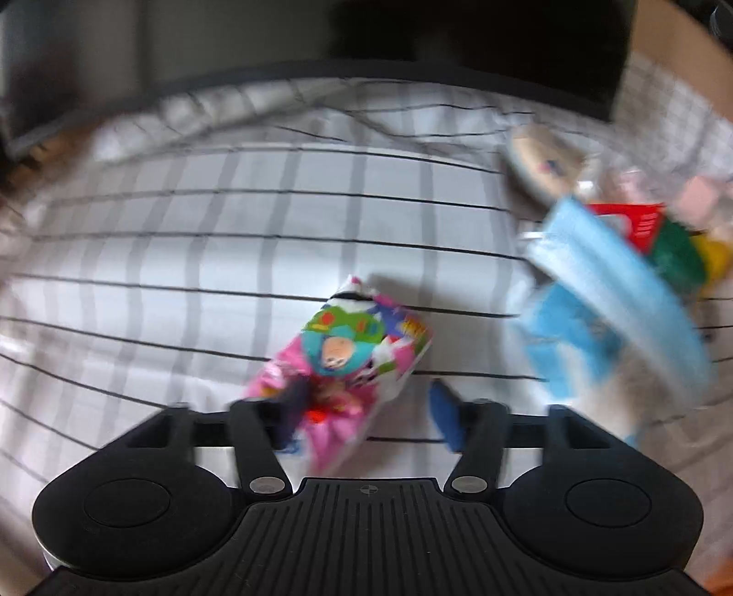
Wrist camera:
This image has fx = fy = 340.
Operator: distance the point at <533, 344> and the checked cloth @ <229, 257>
I need it in inches. Tell me briefly. (Use "n/a" if it's out of view.)
Robot: roughly 7.0 inches
Operator: How far is the point at <534, 107> from the colourful cartoon-print tissue pack @ <353, 349> (inches)? Tell me briefly. (Use "n/a" if it's out of view.)
Robot: Around 14.7 inches.
